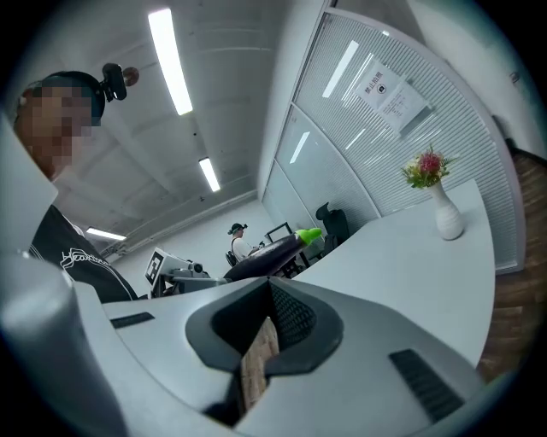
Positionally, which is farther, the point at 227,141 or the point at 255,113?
the point at 227,141

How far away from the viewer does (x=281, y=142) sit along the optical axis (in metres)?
2.08

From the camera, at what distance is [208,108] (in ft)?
6.80

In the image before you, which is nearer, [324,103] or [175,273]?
[175,273]

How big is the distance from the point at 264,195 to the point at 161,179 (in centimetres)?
327.6

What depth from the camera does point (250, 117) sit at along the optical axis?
2530 millimetres

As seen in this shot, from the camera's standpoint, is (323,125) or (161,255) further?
(323,125)

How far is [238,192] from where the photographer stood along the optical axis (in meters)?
4.79

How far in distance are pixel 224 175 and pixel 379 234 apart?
183.06 inches

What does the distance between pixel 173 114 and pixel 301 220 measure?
349.9 centimetres

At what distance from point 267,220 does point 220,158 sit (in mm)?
2675

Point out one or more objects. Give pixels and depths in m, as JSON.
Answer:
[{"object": "eggplant", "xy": [274, 250], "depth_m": 0.156}]

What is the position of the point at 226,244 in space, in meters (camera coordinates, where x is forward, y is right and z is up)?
(4.370, -1.652, -0.995)

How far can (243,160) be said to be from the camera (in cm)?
406.5

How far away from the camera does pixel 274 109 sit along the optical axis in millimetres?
1724

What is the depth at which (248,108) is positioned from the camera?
8.107 feet

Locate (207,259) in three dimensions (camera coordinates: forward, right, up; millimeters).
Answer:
(4139, -2301, -1499)

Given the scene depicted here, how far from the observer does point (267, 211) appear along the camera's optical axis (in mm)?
4790
